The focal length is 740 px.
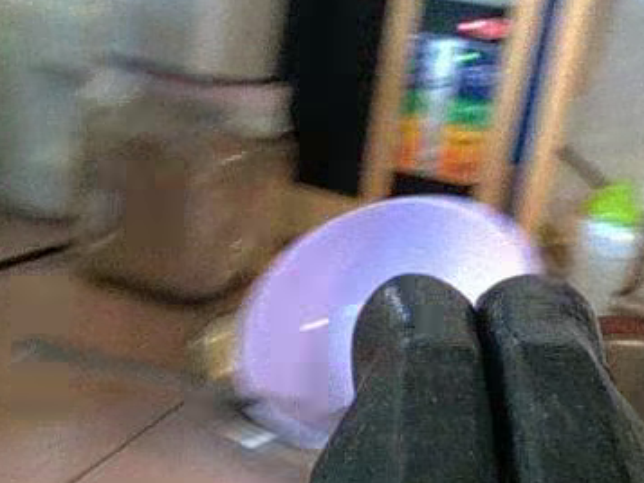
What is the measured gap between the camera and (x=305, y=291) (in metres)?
0.39

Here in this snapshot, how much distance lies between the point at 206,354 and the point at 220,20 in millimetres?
204

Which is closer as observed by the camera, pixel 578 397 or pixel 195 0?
pixel 578 397

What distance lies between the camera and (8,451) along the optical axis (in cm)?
31.8

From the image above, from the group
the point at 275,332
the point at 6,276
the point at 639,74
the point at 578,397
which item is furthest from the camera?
the point at 639,74

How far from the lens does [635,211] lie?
0.56 m

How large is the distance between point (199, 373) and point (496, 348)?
29.0 cm

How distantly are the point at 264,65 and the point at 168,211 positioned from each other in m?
0.12

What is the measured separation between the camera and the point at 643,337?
1.872 ft

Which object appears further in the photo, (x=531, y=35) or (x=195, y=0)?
(x=531, y=35)

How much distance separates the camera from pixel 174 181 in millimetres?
461

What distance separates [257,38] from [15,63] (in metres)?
0.22

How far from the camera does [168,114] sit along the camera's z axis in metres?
0.46

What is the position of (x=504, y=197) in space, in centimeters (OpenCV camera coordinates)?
(13.4, -3.2, 52.2)

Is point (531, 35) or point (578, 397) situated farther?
point (531, 35)

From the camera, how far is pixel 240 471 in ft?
1.05

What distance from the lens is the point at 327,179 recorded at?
1.865 ft

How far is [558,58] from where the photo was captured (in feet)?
1.61

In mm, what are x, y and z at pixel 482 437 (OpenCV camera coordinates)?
(14, 18, 63)

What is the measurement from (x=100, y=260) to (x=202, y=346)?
15.8 cm

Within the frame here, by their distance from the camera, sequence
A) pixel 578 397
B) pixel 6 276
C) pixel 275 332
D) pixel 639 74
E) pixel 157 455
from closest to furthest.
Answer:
pixel 578 397
pixel 157 455
pixel 275 332
pixel 6 276
pixel 639 74

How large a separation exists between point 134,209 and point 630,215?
0.37 m

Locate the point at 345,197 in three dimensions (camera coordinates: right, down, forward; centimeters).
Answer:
(1.9, -3.3, 56.5)
